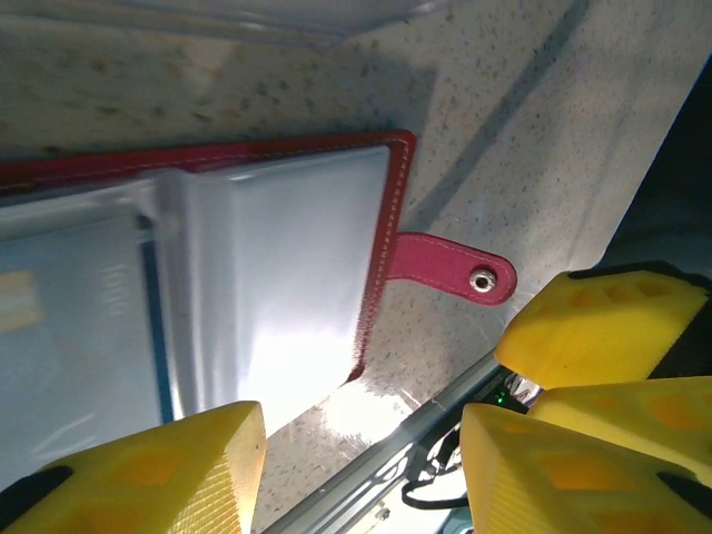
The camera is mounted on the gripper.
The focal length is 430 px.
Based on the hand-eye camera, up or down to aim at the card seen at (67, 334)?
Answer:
up
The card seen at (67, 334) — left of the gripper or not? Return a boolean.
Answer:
true
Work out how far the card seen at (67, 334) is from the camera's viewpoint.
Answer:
8.2 centimetres
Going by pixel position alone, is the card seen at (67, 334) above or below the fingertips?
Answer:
above
